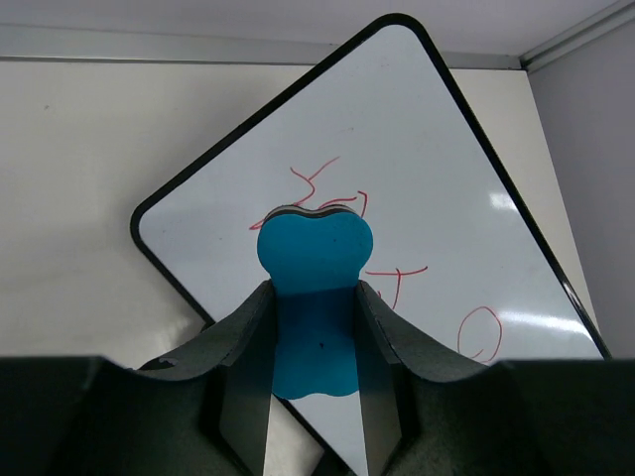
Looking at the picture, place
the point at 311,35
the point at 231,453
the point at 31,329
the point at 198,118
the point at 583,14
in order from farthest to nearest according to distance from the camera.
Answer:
the point at 583,14 > the point at 311,35 > the point at 198,118 > the point at 31,329 > the point at 231,453

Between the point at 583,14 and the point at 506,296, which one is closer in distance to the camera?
the point at 506,296

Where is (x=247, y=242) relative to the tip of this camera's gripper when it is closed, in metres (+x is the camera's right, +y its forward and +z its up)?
(-0.043, 0.094, 0.018)

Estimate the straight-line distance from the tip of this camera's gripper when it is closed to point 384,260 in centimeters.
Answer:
11.0

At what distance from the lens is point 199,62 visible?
0.312 metres

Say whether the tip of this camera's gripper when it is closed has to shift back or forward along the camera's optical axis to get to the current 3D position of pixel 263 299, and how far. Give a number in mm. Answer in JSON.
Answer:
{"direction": "back", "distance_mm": 29}

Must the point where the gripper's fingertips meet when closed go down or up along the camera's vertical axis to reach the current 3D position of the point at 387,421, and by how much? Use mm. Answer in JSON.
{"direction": "down", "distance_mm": 19}

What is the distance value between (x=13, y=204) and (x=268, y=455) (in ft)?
0.785

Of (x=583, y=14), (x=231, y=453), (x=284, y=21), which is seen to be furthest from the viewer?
(x=583, y=14)

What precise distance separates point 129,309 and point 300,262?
0.555 feet

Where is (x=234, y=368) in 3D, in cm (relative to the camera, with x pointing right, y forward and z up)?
(-1.6, 7.5, -2.4)

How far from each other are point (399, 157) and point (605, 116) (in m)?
0.521

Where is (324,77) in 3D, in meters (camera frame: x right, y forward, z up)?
(0.003, 0.222, 0.095)

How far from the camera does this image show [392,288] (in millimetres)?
255

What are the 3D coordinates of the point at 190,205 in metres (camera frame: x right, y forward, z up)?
(-0.078, 0.237, 0.023)

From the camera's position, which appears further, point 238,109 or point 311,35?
point 311,35

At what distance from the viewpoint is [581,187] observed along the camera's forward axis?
0.616 meters

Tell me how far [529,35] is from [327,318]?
60.4 cm

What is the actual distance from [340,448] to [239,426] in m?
0.234

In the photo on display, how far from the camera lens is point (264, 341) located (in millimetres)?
112

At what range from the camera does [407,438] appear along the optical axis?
63 millimetres

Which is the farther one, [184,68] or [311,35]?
[311,35]

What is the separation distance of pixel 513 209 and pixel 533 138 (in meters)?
0.419

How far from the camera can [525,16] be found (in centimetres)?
49.5

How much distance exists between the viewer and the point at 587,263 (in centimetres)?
63.6

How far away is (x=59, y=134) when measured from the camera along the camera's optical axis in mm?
246

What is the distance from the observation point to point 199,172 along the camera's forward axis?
9.15 inches
